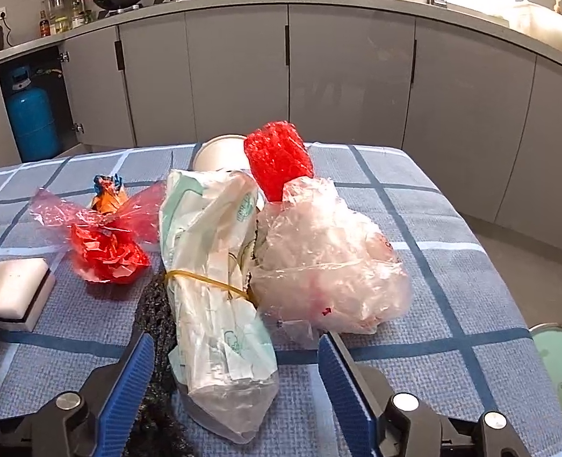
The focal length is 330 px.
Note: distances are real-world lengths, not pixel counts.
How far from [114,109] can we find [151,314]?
1.646 meters

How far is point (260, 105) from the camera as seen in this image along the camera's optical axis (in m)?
1.220

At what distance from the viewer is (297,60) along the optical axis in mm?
1069

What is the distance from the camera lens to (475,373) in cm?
17.4

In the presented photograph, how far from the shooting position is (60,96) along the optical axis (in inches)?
59.78

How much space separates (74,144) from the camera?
5.568 feet

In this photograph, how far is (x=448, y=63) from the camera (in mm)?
875

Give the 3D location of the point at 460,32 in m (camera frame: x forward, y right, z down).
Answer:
(0.799, 0.587, -0.619)

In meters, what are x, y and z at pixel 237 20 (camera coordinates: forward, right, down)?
(1.044, -0.130, -0.771)

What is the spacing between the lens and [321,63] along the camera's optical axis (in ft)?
3.426

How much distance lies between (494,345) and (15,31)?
2532 millimetres

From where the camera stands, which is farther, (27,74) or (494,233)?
(27,74)

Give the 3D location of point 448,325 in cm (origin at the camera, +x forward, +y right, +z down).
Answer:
(20.9, 12.2, 6.5)

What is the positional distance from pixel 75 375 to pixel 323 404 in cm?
15.0

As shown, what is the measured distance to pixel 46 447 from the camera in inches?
1.77

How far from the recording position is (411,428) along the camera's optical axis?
6.3 cm

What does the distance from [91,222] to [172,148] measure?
0.224 metres

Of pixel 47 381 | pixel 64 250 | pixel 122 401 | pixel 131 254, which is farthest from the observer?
pixel 64 250

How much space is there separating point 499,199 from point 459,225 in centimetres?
96.1

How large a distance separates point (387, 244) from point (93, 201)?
0.850ft

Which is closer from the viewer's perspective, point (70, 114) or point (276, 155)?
point (276, 155)

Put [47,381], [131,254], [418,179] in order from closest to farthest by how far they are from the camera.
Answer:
[47,381], [131,254], [418,179]

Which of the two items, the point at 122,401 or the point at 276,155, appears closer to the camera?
the point at 122,401
